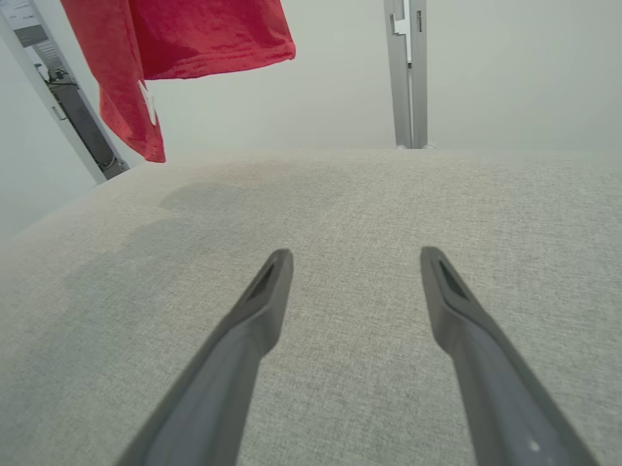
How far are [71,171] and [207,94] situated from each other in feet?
1.34

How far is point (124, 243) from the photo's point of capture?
0.35 metres

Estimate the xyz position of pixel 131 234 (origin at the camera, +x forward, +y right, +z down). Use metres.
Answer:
(0.362, -0.192, 0.002)

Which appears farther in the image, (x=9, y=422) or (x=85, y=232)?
(x=85, y=232)

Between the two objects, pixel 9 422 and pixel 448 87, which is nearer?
pixel 9 422

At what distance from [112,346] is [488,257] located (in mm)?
274

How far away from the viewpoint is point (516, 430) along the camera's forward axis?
0.05m

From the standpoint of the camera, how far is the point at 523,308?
0.17 metres

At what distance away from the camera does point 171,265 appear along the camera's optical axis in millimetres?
295

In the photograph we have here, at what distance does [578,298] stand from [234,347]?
0.653 feet

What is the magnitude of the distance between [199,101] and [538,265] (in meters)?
0.93

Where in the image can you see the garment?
(188,39)

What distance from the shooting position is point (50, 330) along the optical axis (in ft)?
0.90

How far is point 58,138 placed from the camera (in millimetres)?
856

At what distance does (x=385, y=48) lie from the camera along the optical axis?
0.63 meters

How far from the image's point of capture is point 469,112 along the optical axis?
62.7cm

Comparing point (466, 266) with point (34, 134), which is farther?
point (34, 134)

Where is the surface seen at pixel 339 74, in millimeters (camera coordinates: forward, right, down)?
(698, 64, -349)
